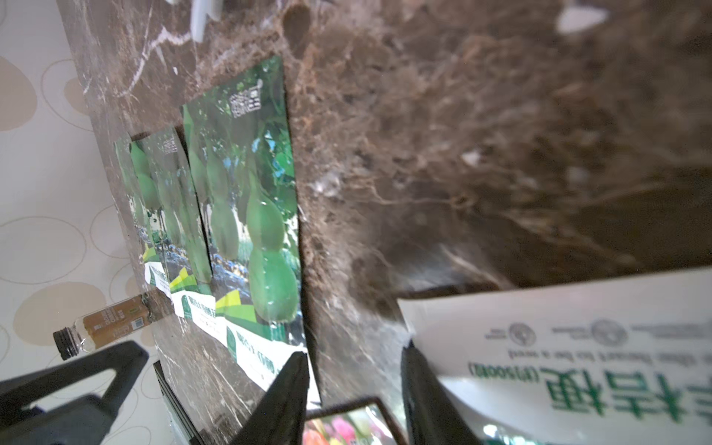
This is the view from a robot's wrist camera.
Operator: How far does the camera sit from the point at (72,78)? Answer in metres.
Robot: 0.406 m
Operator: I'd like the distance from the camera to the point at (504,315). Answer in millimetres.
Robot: 68 mm
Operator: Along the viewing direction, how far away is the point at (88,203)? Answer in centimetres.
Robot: 44.2 cm
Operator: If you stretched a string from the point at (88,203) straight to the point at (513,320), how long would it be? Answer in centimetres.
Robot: 63.9 cm
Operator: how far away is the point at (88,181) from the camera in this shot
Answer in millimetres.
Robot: 437 mm
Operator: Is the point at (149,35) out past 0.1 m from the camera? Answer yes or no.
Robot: Yes
